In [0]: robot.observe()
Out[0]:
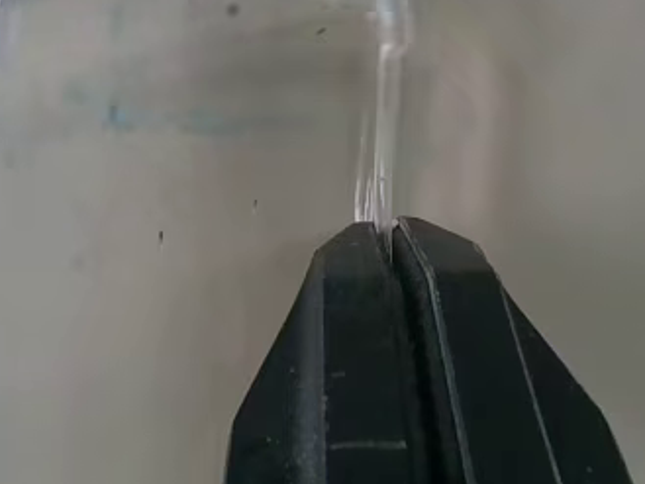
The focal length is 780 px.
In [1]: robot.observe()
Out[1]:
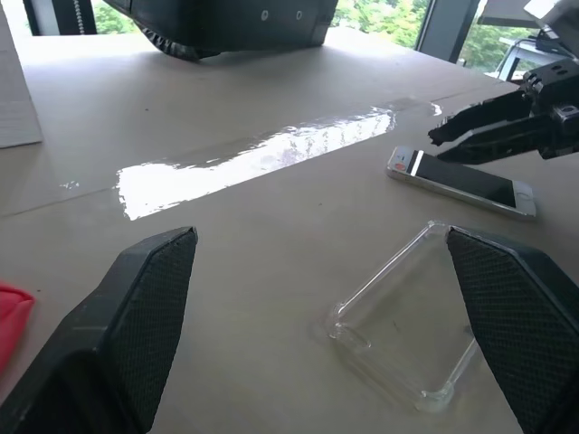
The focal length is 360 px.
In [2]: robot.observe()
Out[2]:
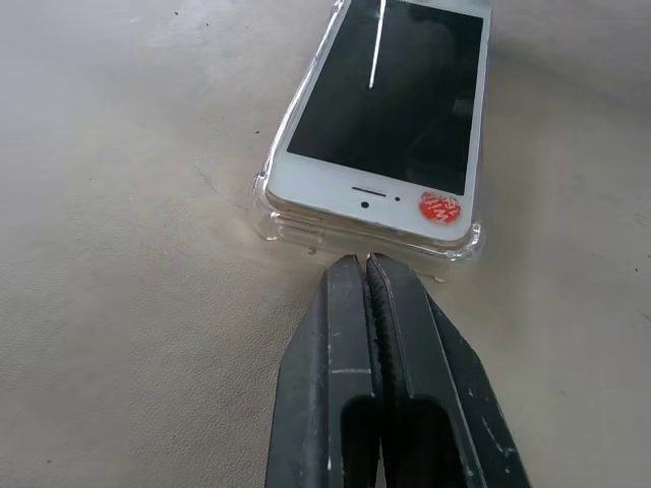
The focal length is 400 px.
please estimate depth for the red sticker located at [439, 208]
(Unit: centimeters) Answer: About 10.6 centimetres
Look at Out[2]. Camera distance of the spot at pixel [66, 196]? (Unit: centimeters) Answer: About 11.1 centimetres
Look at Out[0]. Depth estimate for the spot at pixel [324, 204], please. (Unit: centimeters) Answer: About 11.2 centimetres
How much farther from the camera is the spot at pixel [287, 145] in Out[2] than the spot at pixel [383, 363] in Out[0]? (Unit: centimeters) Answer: 4.1 centimetres
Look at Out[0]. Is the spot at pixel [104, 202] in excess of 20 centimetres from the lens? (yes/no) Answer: No
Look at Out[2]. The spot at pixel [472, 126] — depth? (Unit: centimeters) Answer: About 12.0 centimetres
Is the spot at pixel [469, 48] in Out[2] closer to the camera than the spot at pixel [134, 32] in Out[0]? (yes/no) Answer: No
